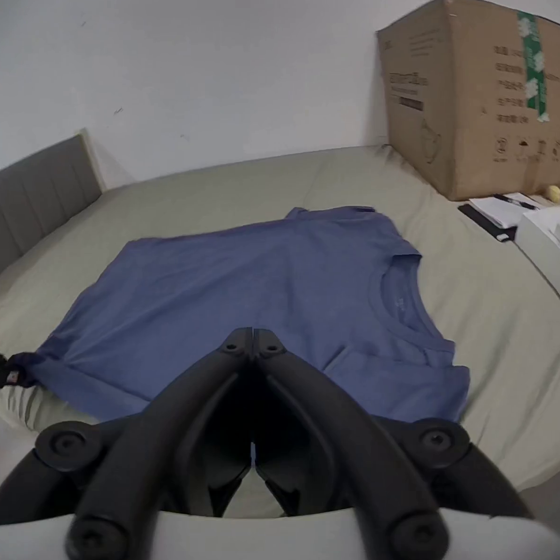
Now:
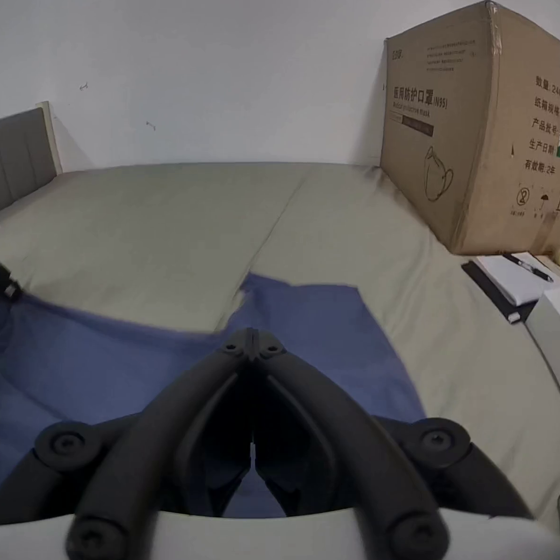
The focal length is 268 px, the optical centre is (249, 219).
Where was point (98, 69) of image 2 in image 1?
[129, 94]
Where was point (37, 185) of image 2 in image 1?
[87, 203]
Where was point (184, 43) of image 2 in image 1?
[203, 62]
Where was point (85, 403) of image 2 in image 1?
[186, 328]
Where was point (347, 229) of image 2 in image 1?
[362, 194]
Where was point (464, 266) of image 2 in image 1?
[460, 208]
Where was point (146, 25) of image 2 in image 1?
[167, 50]
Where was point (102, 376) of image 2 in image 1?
[197, 309]
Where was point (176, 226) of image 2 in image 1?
[228, 211]
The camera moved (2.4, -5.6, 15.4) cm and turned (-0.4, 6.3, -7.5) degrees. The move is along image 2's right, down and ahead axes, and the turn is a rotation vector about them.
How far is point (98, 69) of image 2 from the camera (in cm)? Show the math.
In image 1: (129, 94)
Lens distortion: too large to triangulate
Depth ≈ 93.2 cm
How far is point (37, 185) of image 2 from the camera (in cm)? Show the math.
In image 1: (87, 203)
Lens distortion: too large to triangulate
Depth ≈ 100.1 cm
